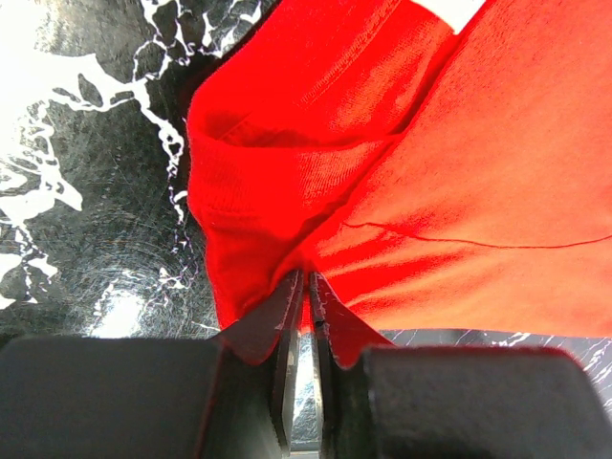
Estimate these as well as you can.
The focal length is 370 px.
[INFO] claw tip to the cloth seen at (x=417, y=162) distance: 0.063 m
